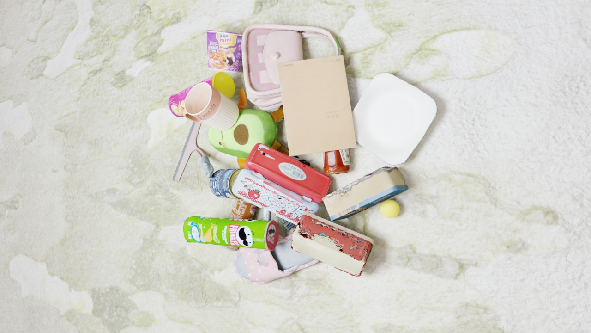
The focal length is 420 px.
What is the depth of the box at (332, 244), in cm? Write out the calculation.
Endpoints: (295, 228), (367, 259)
Physical span ≈ 17.0 cm
Span in the image = sqrt((367 - 295)^2 + (259 - 228)^2) = 78 px
Depth = focal length * physical span / span in the image = 420 * 17.0 / 78 = 91.5 cm
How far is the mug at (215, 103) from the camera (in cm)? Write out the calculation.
Endpoints: (187, 93), (234, 124)
Physical span ≈ 13.6 cm
Span in the image = sqrt((234 - 187)^2 + (124 - 93)^2) = 56 px
Depth = focal length * physical span / span in the image = 420 * 13.6 / 56 = 102.0 cm
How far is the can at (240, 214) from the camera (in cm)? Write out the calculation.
Endpoints: (248, 203), (227, 248)
Physical span ≈ 13.0 cm
Span in the image = sqrt((248 - 227)^2 + (248 - 203)^2) = 50 px
Depth = focal length * physical span / span in the image = 420 * 13.0 / 50 = 109.2 cm
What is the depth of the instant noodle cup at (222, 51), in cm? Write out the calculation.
Endpoints: (224, 31), (224, 71)
Physical span ≈ 10.2 cm
Span in the image = 71 - 31 = 40 px
Depth = focal length * physical span / span in the image = 420 * 10.2 / 40 = 107.1 cm
